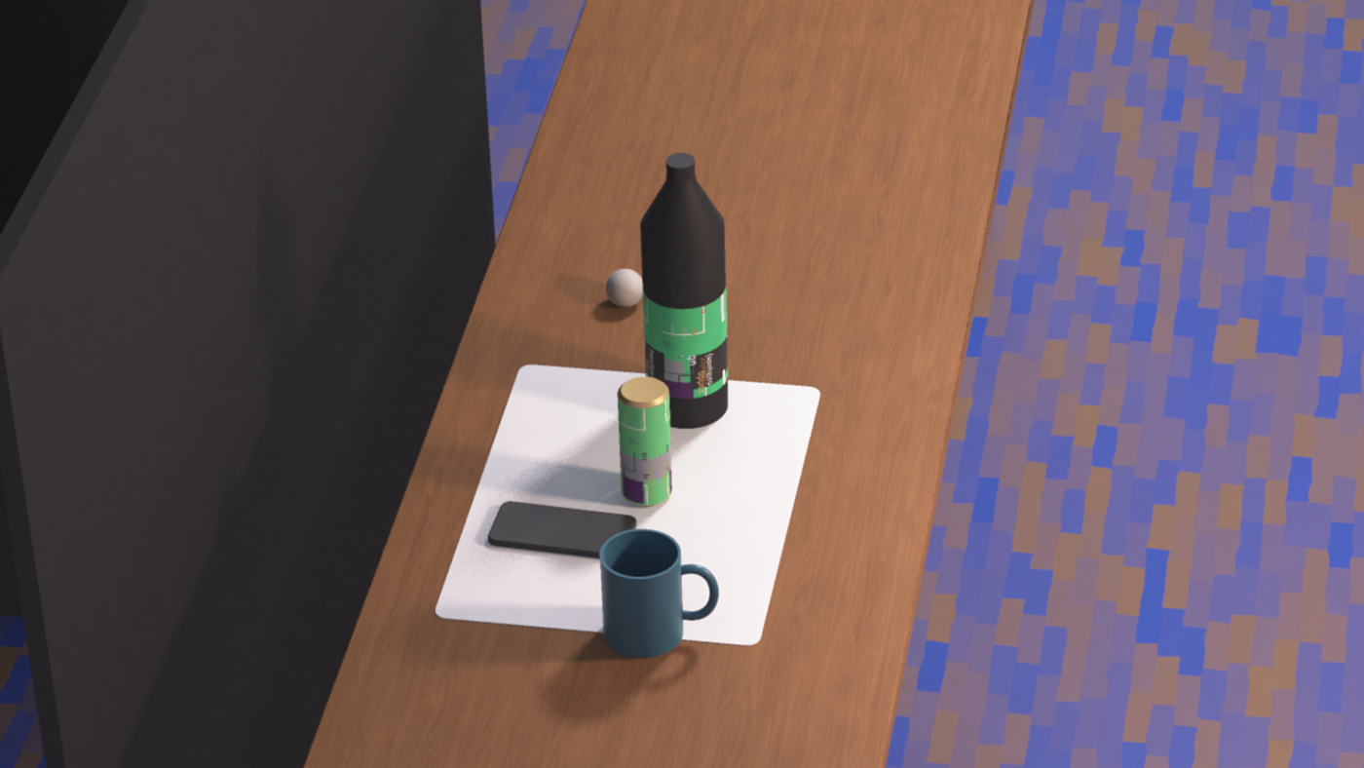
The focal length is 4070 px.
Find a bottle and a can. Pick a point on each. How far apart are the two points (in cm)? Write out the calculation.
Bottle: pixel (686, 296), depth ≈ 424.8 cm
Can: pixel (644, 441), depth ≈ 418.4 cm
Offset across the image ≈ 15.6 cm
Depth offset = 424.8 - 418.4 = 6.4 cm
Total distance = √(offset across the image² + depth offset²) = √(15.6² + 6.4²) = 16.9 cm
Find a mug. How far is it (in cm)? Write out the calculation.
Position in the image: (647, 593)
Opposite edges: (659, 531), (659, 655)
Size in the image = 655 - 531 = 124 px
Physical size ≈ 12.3 cm
Depth = focal length × physical size / size in the image = 4070 × 12.3 / 124 = 403.7 cm
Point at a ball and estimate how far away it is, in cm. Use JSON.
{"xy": [625, 288], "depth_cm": 450.9}
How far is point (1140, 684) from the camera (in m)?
5.175
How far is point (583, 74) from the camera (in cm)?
494.6
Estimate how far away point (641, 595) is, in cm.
399.0
